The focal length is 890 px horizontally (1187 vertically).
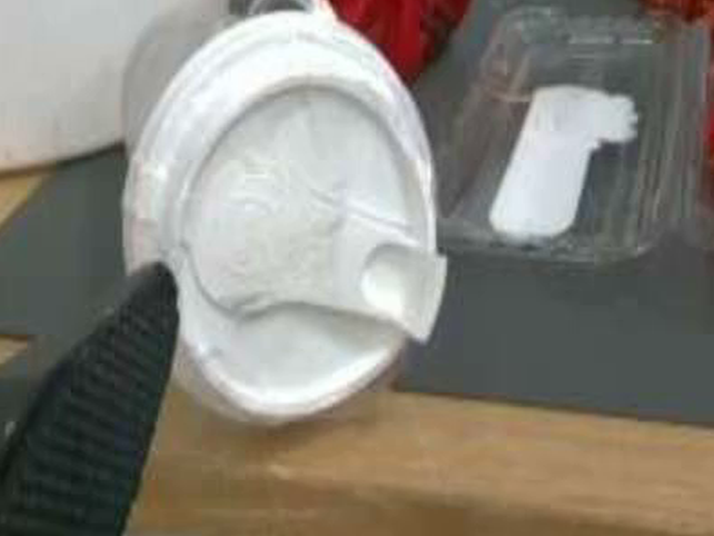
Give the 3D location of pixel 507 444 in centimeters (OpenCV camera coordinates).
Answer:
(4.5, 3.8, 25.9)

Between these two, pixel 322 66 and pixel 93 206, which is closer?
pixel 322 66

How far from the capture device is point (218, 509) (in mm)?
266

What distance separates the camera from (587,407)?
26.9 centimetres

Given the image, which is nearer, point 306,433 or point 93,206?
point 306,433

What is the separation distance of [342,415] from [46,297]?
0.119m

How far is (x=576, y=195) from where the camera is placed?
355 mm

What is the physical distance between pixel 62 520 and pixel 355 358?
0.165 metres

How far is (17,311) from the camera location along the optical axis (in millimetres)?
320

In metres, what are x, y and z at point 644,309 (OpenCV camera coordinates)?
(0.101, 0.011, 0.304)

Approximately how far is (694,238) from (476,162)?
114 mm

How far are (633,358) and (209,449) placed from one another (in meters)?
0.134

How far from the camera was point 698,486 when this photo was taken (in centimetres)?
24.2

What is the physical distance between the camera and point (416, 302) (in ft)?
0.812

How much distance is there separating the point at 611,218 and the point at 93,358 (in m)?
0.272

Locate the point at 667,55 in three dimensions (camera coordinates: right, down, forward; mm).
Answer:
(165, -84, 450)

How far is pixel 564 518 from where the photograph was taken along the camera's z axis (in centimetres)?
23.9

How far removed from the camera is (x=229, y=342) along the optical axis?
0.241m

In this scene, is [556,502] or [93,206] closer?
[556,502]

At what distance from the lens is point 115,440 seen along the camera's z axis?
0.103m
